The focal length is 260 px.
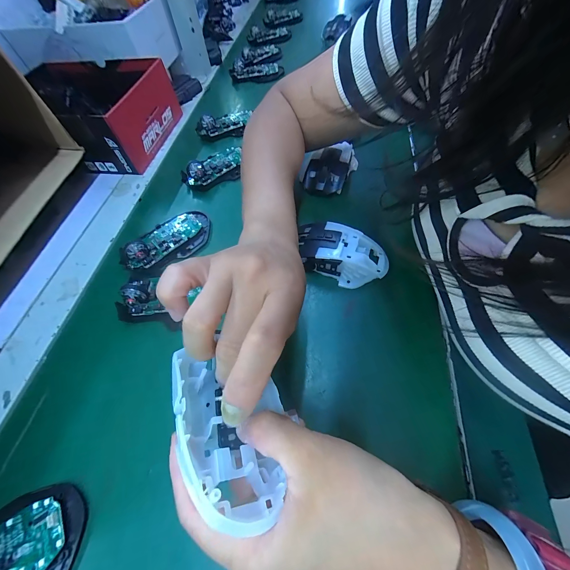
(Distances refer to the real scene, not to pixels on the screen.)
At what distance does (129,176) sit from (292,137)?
297 millimetres

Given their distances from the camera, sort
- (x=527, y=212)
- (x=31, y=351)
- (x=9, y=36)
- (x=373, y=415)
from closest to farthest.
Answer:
(x=527, y=212)
(x=373, y=415)
(x=31, y=351)
(x=9, y=36)

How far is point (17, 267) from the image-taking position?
33.3 centimetres

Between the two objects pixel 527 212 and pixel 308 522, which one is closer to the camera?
pixel 308 522

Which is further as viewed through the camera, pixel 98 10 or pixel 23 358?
pixel 98 10

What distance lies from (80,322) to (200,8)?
74.2 cm

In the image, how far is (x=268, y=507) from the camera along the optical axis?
0.126 meters

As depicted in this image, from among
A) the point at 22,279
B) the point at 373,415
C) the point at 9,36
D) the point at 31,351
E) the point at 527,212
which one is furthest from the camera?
the point at 9,36

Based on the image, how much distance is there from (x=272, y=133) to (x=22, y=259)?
0.358 meters

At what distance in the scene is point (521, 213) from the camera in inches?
6.10

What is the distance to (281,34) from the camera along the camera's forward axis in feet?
2.162

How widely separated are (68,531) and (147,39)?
2.308 feet

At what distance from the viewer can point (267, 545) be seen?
4.43 inches

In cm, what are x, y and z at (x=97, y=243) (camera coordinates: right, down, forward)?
(-25.4, -5.7, 35.2)

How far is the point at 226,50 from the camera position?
2.085ft

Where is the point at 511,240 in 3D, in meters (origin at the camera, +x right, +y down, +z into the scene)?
(0.147, -0.029, 0.169)

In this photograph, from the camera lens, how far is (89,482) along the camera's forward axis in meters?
0.215

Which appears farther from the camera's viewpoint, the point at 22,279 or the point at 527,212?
the point at 22,279

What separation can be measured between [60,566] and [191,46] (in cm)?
78.5

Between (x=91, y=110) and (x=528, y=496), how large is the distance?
0.762 metres

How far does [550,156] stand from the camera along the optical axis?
0.475ft

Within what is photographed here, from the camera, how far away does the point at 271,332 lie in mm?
118

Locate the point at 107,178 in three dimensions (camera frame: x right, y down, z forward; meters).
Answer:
(-0.298, -0.179, 0.437)
